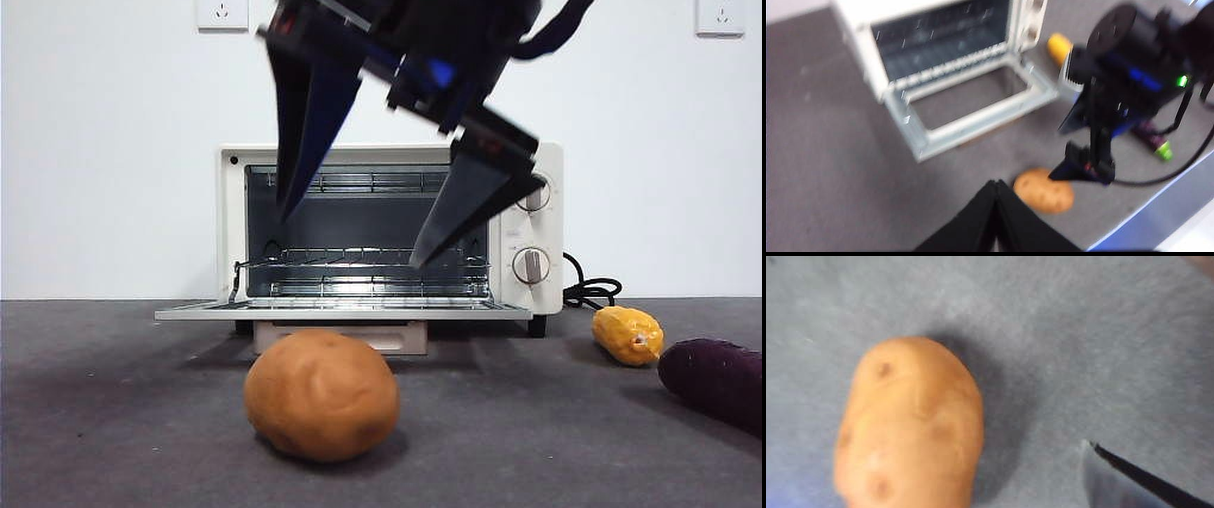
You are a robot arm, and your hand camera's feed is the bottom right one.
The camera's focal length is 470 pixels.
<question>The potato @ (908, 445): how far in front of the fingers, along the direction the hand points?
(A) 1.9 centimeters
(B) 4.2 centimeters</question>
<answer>(B) 4.2 centimeters</answer>
